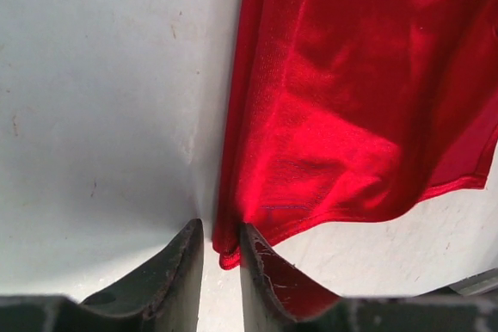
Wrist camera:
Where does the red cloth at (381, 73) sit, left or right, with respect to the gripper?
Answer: right
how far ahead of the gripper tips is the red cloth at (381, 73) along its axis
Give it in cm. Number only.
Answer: 6.3
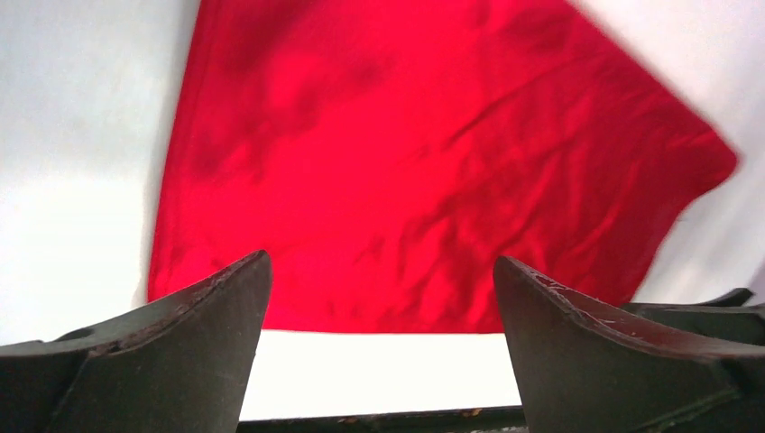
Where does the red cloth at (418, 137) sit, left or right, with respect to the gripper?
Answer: right
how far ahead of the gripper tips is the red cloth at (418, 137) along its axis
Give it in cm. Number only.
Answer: 9.2
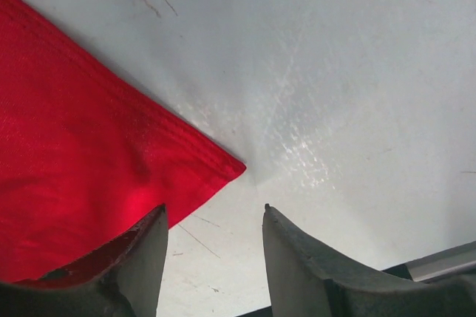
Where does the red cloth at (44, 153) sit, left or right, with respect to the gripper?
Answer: left
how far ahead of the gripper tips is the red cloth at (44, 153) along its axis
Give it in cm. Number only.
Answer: 1.4
